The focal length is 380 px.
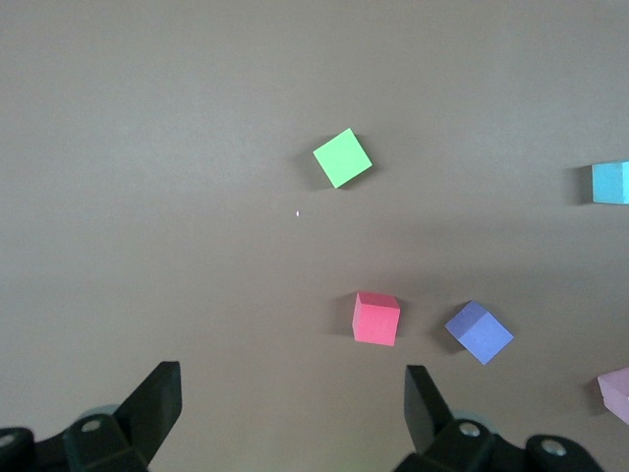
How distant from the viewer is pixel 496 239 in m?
0.61

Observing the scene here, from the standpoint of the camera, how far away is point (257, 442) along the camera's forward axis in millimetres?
671

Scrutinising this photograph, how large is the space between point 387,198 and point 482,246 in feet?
0.56

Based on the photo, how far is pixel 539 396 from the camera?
2.126 feet

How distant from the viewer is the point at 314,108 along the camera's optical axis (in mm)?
583

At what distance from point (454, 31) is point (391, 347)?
1.649ft

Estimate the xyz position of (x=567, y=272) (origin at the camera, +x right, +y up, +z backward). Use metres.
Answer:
(0.406, -0.053, -0.614)

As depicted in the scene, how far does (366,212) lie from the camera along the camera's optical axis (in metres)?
0.60

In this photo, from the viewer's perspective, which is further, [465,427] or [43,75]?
[43,75]

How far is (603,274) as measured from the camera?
613mm

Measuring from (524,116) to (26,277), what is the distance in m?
0.84

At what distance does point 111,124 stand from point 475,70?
56.5cm

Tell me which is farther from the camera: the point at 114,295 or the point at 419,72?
the point at 114,295

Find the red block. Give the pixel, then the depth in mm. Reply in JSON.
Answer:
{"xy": [375, 317], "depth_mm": 568}

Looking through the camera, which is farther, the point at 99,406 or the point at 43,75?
the point at 99,406

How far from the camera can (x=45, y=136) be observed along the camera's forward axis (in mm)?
595

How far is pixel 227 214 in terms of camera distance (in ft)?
2.00

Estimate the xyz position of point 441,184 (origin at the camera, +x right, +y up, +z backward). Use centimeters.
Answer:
(19.5, 8.8, -59.7)
